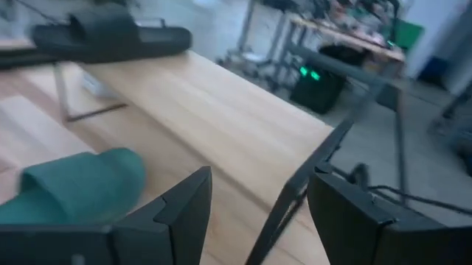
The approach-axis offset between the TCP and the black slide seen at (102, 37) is 0.243 m.
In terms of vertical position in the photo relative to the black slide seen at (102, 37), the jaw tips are further down.
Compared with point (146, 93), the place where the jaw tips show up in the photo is lower.
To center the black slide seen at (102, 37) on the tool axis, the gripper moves 0.190 m left and 0.065 m up.
